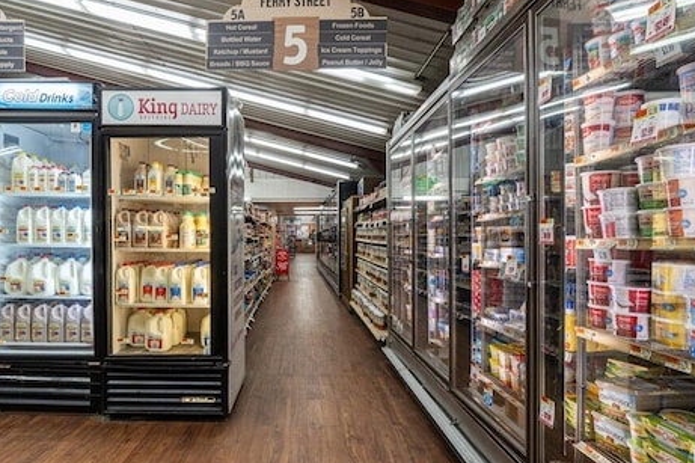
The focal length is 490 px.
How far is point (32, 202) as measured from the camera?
3.99m

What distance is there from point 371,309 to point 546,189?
5111mm

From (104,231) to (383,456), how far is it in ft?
8.35

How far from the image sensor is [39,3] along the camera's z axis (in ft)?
21.1

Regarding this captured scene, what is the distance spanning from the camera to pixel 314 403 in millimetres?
4128

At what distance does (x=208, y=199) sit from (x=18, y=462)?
209 centimetres

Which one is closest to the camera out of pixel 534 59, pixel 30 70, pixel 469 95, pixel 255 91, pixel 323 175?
pixel 534 59

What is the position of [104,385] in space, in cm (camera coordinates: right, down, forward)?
(-183, 116, 353)

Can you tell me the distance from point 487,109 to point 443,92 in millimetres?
369

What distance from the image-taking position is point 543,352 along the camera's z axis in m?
2.26

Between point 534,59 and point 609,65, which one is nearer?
point 609,65

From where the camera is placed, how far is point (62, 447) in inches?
121

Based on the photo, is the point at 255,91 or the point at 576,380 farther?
the point at 255,91

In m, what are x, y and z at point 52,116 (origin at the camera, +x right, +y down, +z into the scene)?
(-2.22, -0.86, 3.49)

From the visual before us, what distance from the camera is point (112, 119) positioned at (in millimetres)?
3503

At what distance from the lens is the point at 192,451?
10.2 feet

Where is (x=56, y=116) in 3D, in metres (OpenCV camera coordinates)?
(-2.19, -0.86, 3.49)

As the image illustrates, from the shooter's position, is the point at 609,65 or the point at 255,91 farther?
the point at 255,91

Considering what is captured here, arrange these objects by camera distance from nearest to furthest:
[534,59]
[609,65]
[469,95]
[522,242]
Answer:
[609,65] → [534,59] → [522,242] → [469,95]

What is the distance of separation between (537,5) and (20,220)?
393 centimetres

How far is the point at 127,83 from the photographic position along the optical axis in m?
10.3

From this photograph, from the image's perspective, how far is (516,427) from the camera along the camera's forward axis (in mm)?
2617

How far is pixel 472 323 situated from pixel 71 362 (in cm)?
295
